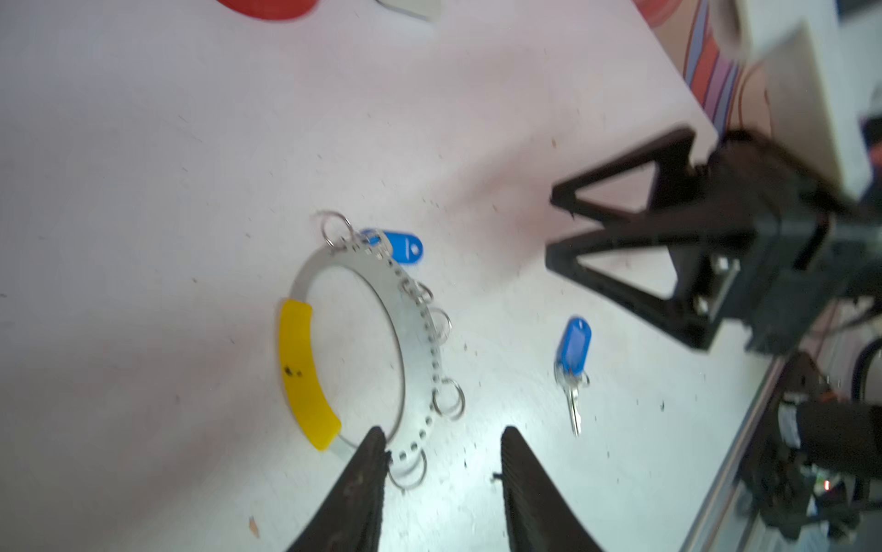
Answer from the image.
If the rounded yellow plastic segment tows the blue tag near (577,334) behind it, which way is the pair heading in the image, right or left?
left
For someone opposite the camera, to bring the blue tag near (577,334) closer to the rounded yellow plastic segment, should I say move it to your right or left?
right
